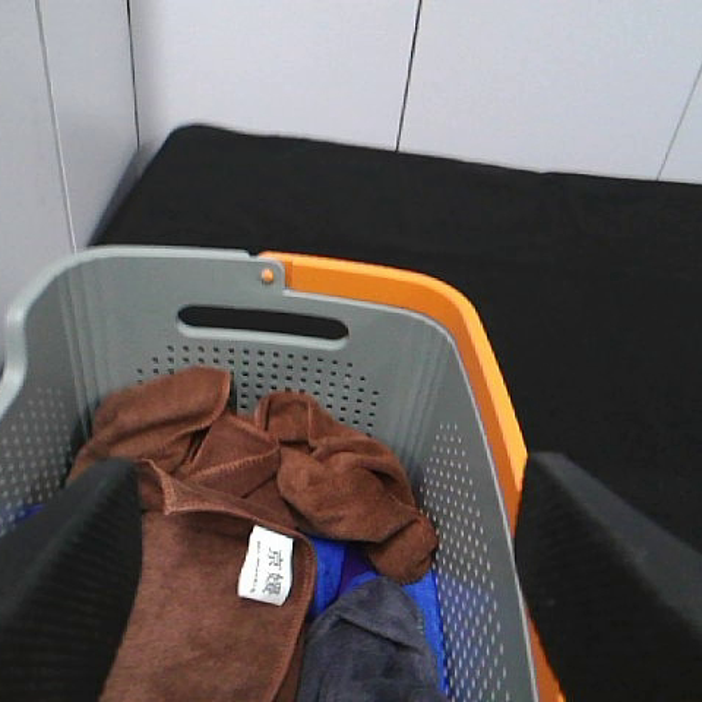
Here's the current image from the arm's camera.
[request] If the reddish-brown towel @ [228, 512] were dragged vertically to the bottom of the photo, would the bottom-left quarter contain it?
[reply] Yes.
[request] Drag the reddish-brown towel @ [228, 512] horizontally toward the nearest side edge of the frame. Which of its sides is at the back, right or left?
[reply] Right.
